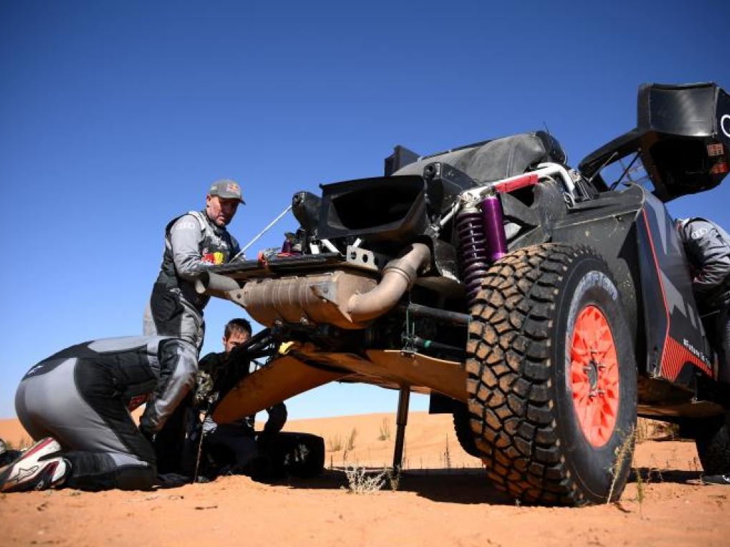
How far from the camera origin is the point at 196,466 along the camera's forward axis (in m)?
4.79

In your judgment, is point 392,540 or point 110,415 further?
point 110,415

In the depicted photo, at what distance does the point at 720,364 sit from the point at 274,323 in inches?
136

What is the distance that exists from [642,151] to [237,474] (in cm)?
403

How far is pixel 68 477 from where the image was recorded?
3902 millimetres

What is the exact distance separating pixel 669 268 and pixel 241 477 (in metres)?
3.30

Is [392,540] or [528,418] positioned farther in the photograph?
[528,418]

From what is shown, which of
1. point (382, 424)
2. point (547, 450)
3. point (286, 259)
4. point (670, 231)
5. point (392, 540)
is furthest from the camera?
point (382, 424)

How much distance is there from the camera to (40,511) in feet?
10.4

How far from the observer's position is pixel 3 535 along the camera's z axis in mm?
2719

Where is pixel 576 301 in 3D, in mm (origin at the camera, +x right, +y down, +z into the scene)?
(1089, 144, 3537)

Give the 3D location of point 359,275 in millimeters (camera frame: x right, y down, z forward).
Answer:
(-32, 10, 3935)

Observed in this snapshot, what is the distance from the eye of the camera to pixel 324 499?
12.3 ft

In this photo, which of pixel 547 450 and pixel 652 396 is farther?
pixel 652 396

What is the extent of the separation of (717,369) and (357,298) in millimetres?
3162

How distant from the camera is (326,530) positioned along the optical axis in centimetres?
279

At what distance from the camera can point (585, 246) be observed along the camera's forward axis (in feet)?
13.0

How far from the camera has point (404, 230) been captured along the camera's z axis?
3.95 metres

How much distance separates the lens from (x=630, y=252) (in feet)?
14.3

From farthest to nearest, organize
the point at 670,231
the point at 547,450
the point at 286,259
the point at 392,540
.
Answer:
the point at 670,231
the point at 286,259
the point at 547,450
the point at 392,540

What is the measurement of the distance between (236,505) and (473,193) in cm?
218

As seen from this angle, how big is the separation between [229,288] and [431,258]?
1.24 m

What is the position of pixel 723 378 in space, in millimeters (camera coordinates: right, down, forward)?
(2747, 804, 5237)
